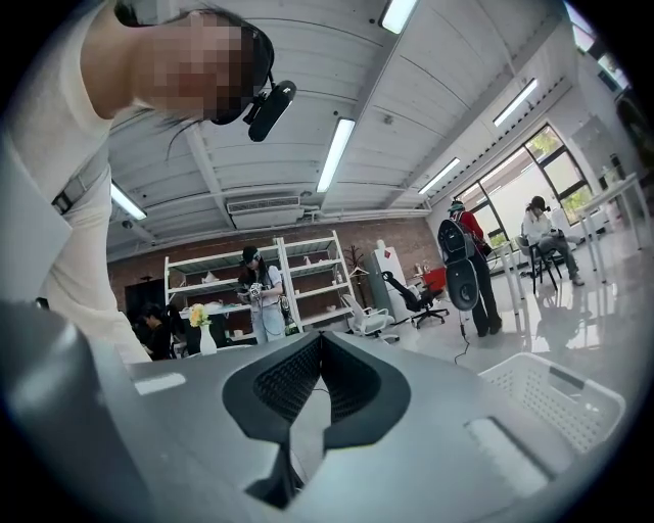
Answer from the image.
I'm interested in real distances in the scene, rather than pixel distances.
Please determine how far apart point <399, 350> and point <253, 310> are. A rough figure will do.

5 feet

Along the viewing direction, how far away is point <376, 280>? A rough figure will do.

10 feet

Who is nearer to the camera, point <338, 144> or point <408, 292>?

point <338, 144>

